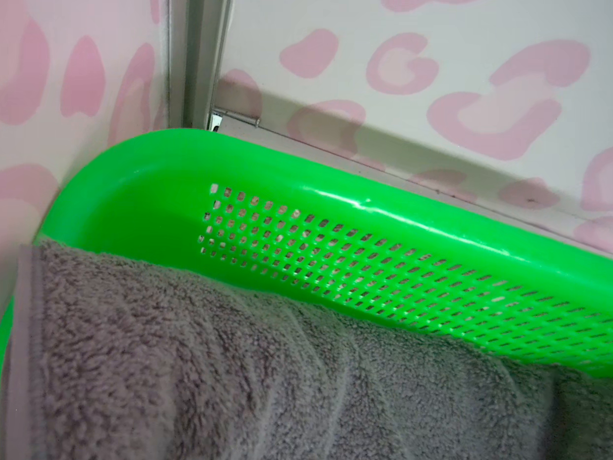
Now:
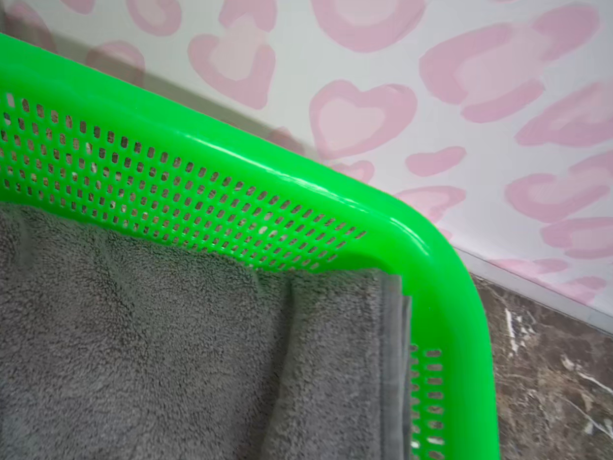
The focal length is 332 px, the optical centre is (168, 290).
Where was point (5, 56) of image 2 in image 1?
[295, 178]
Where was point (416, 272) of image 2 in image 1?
out of view
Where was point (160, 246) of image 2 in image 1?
[391, 332]
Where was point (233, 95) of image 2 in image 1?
[473, 147]
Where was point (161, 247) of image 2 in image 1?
[392, 333]
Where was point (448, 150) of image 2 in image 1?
out of view
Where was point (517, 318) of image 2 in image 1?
out of view
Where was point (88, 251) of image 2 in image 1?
[328, 344]
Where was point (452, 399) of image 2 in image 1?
out of view
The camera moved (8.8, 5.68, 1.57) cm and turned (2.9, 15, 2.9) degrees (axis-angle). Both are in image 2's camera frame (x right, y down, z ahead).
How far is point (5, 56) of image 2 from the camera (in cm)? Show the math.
Match in image 1: (295, 178)
Lens distortion: small, but non-square pixels can throw off triangulation
Estimated depth ≈ 15.0 cm
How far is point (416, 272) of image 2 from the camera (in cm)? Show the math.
Match in image 1: out of view, so can't triangulate
Estimated depth ≈ 19.1 cm
